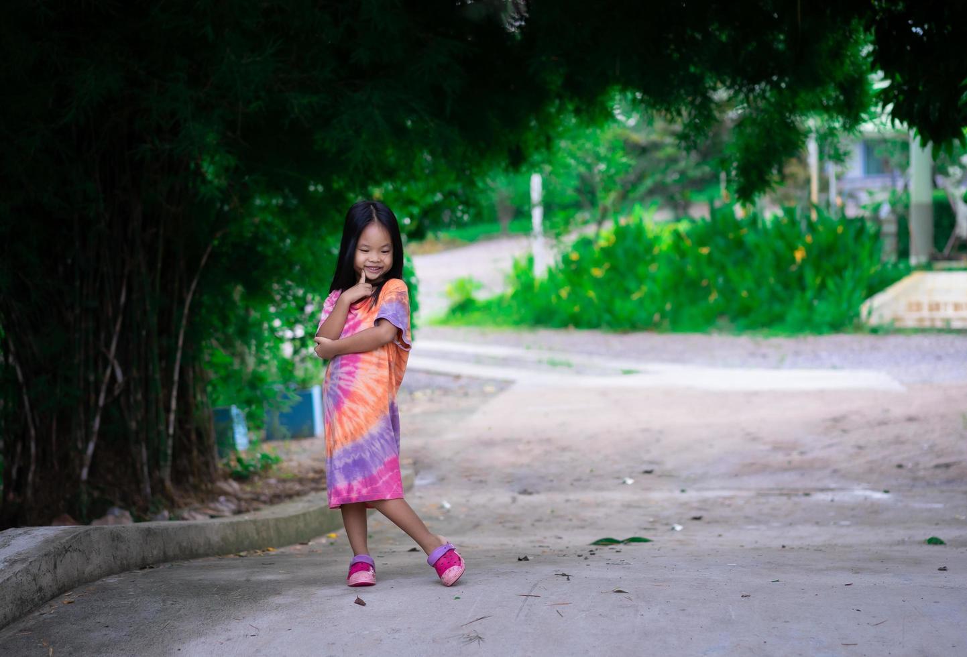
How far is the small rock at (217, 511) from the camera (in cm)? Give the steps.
Opposite edges: (202, 512), (233, 509)
Actual size: about 18.9 cm
Size in the image = sqrt((233 - 202)^2 + (512 - 509)^2) = 31 px
Focal length: about 1030 px
Distance = focal length * actual size / size in the image = 1030 * 18.9 / 31 = 628.0 cm
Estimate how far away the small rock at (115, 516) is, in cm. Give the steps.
Opposite edges: (91, 522), (134, 520)
Actual size: about 24.0 cm
Size in the image = sqrt((134 - 91)^2 + (522 - 520)^2) = 43 px
Distance = focal length * actual size / size in the image = 1030 * 24.0 / 43 = 574.9 cm
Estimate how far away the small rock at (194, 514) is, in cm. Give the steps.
Opposite edges: (179, 514), (210, 517)
Actual size: about 18.3 cm
Size in the image = sqrt((210 - 179)^2 + (517 - 514)^2) = 31 px
Distance = focal length * actual size / size in the image = 1030 * 18.3 / 31 = 608.0 cm
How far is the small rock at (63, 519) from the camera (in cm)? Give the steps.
Opposite edges: (50, 524), (79, 524)
Actual size: about 16.5 cm
Size in the image = 79 - 50 = 29 px
Distance = focal length * actual size / size in the image = 1030 * 16.5 / 29 = 586.0 cm
